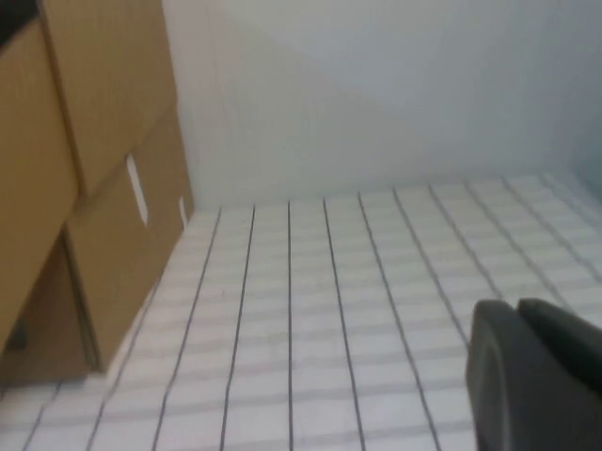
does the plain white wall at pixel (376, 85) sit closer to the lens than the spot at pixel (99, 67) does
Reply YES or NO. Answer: NO
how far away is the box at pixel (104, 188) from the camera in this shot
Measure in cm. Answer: 46.8
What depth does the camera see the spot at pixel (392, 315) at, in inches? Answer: 19.3
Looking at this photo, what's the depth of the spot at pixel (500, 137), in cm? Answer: 72.4
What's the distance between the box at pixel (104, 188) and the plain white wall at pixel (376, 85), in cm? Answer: 37.0
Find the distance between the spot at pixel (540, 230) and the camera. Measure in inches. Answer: 23.8
